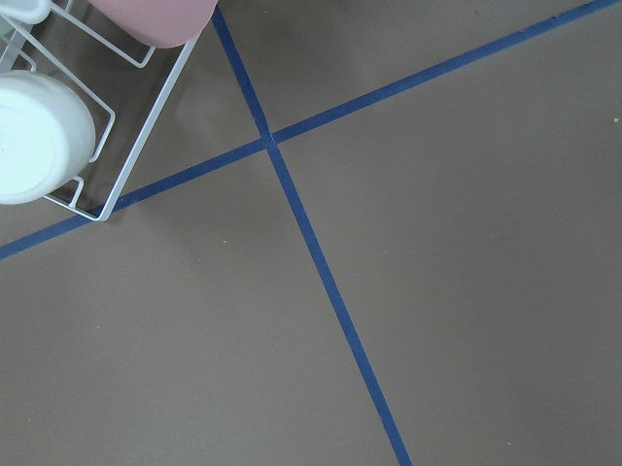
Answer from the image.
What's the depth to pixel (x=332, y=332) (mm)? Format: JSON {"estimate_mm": 390}
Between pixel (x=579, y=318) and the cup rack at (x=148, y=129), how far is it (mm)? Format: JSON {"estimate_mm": 407}
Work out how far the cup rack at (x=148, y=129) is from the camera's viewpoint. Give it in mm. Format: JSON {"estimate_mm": 381}
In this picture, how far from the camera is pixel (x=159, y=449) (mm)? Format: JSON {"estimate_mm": 388}
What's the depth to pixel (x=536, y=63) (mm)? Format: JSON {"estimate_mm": 389}
